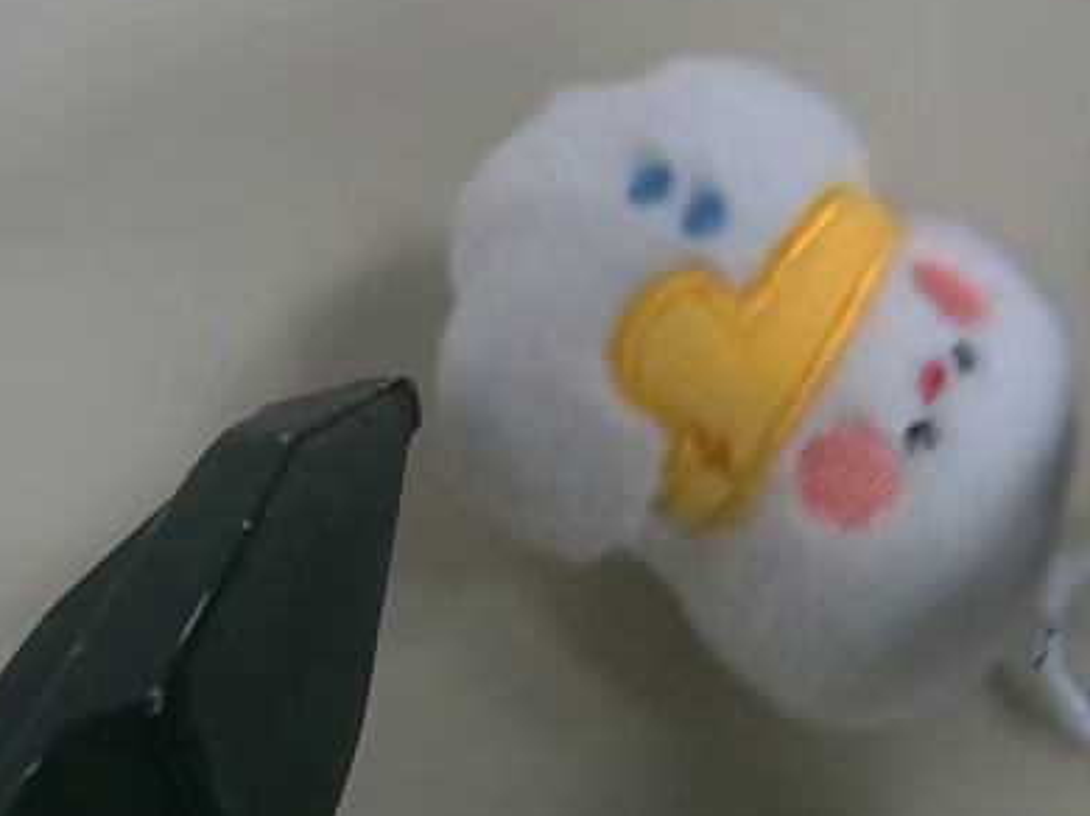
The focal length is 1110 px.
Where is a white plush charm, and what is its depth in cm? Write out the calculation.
Position in the image: (742, 378)
Opposite edges: (466, 186), (1043, 560)
Apparent size = √((1043 - 466)² + (560 - 186)²) = 688 px
True size ≈ 6.7 cm
Depth = focal length × true size / apparent size = 1110 × 6.7 / 688 = 10.8 cm
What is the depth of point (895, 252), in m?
0.11
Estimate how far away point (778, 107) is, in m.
0.11
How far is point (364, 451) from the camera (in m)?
0.09
